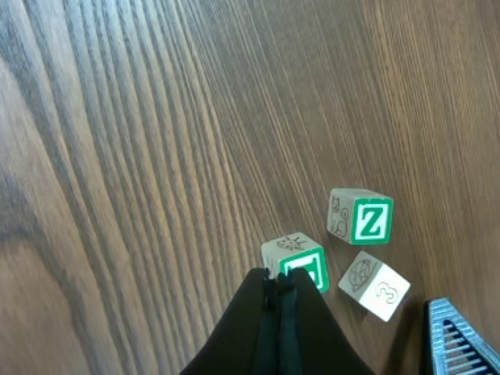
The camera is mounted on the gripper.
With x counting up from the image's left edge, would assigning the pale whitish block at (376, 287)'s x to the green-faced cube at (291, 251) by mistake give an x that is too small or too large?
Too large

Coming at the green-faced cube at (291, 251) from the side opposite the pale whitish block at (376, 287): is that the right or left in the camera image?
Left

